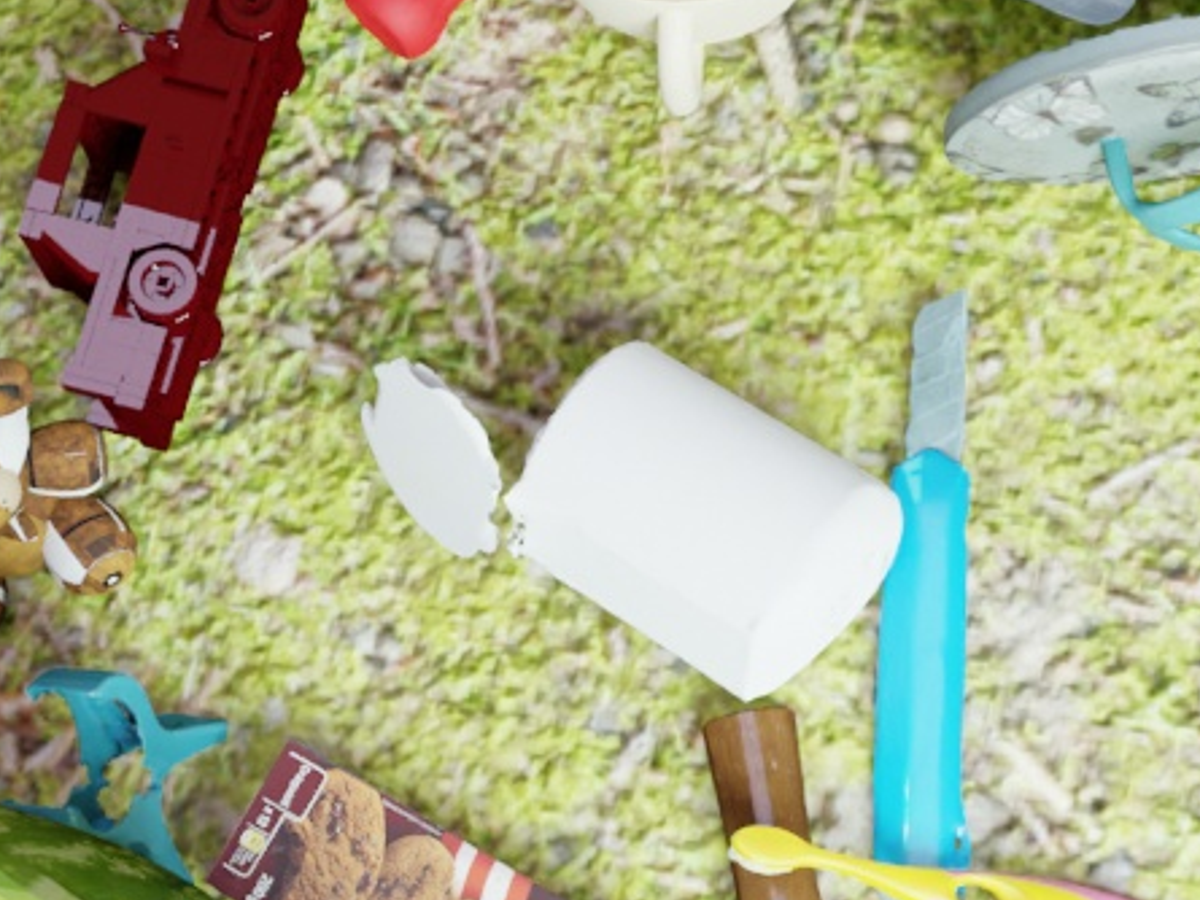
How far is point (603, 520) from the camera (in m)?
0.714
